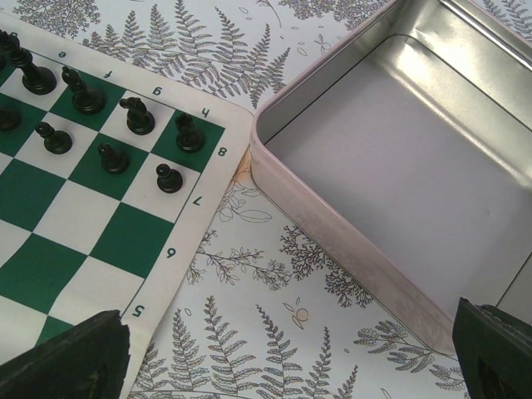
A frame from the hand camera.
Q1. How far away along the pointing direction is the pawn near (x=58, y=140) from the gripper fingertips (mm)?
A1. The pawn near (x=58, y=140) is 142mm ahead.

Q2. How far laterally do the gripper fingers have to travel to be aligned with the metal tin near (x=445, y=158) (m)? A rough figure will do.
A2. 0.11m right, roughly.

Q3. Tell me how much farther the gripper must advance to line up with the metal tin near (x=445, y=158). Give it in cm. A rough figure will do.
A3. I'd say 18cm.

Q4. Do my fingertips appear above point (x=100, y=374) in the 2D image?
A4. Yes.

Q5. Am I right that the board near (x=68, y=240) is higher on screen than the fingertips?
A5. Yes.

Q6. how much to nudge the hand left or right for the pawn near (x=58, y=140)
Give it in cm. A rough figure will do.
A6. Looks like 15cm left.

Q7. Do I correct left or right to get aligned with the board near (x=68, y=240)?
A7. Left, that's it.

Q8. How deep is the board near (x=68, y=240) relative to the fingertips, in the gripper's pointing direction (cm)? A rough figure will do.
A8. 11cm more.

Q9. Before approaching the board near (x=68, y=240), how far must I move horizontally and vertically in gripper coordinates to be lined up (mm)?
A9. Move 138mm left and 39mm down.

